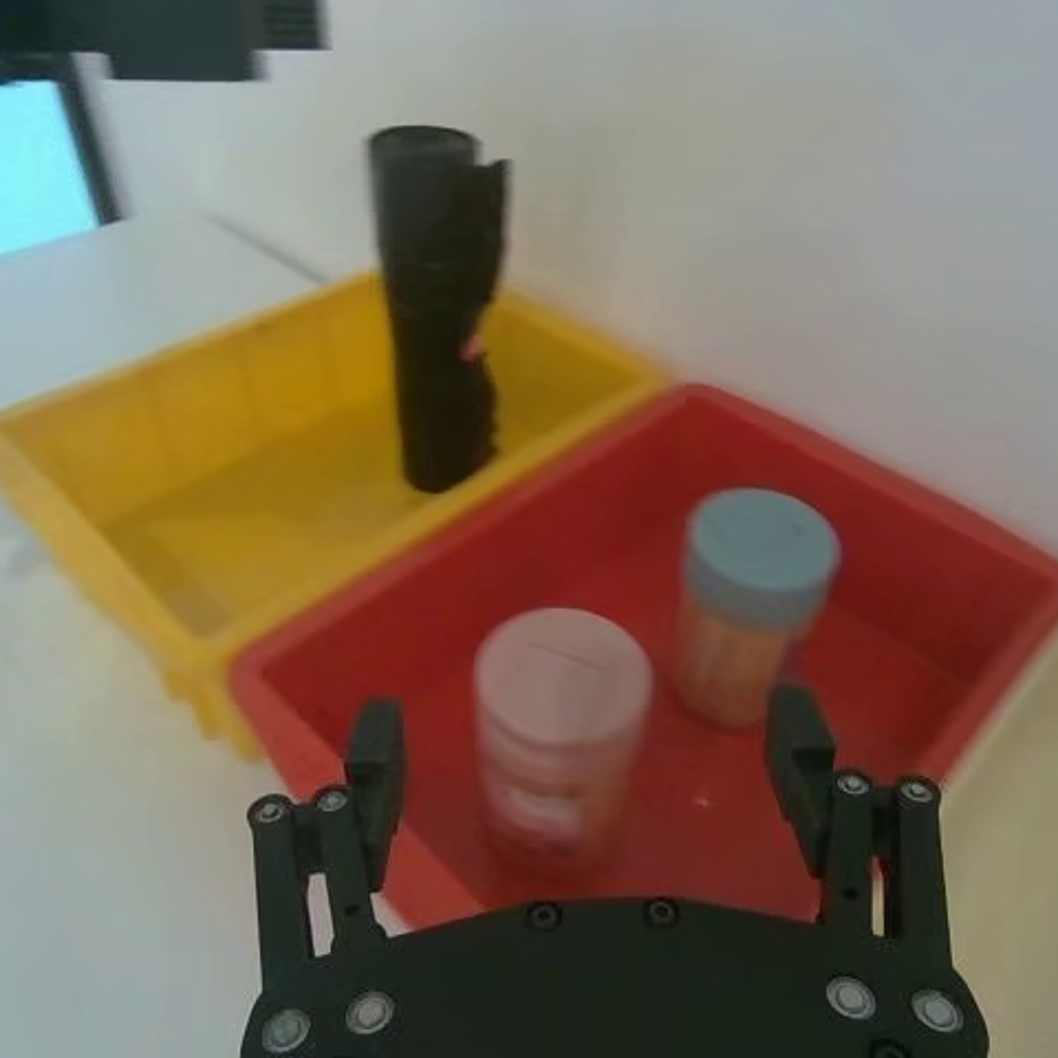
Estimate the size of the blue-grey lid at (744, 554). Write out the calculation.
Real span ≈ 4.7 cm
Edges: (689, 541), (832, 576)
Span in the image = √((832 − 689)² + (576 − 541)²) = 147 px
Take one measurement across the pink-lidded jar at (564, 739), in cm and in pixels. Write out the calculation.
Real span ≈ 4.6 cm
Edges: (479, 739), (640, 739)
Span in the image = 640 − 479 = 161 px
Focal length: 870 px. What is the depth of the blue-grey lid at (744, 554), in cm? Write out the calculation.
Distance from the camera = focal length × real span / span in the image = 870 × 4.7 / 147 = 27.8 cm
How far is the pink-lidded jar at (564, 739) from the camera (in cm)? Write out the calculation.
Distance from the camera = focal length × real span / span in the image = 870 × 4.6 / 161 = 24.9 cm
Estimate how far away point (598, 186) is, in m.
0.406
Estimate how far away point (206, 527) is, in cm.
42.3
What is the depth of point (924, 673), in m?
0.359
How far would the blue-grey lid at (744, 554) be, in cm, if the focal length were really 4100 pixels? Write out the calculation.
Distance from the camera = focal length × real span / span in the image = 4100 × 4.7 / 147 = 131.1 cm
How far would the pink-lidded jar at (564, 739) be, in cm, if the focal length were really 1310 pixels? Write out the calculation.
Distance from the camera = focal length × real span / span in the image = 1310 × 4.6 / 161 = 37.4 cm
